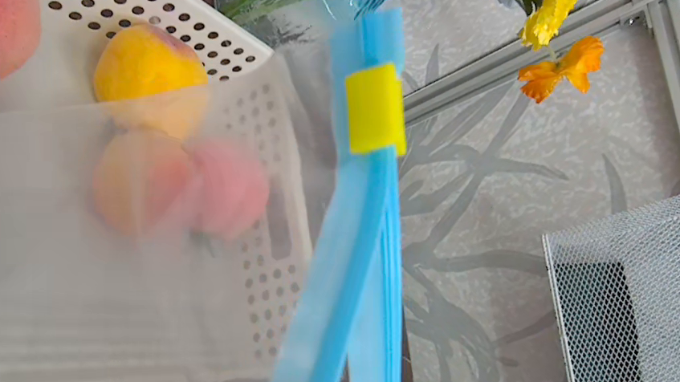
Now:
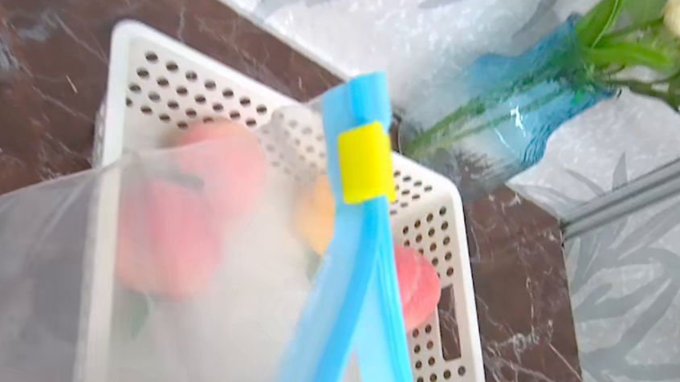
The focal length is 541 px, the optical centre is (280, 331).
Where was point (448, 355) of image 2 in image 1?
[278, 252]
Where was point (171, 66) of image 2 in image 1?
out of view
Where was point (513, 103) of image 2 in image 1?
out of view
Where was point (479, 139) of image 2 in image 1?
[304, 7]
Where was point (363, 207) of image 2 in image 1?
moved
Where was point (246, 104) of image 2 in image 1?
out of view
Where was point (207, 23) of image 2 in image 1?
out of view
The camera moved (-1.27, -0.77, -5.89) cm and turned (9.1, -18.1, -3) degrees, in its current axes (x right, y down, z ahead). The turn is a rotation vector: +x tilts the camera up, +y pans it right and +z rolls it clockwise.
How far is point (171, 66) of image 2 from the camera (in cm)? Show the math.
In image 1: out of view, so can't triangulate
Estimated depth ≈ 37.6 cm
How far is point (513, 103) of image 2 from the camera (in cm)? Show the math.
In image 1: out of view, so can't triangulate
Estimated depth ≈ 53.6 cm
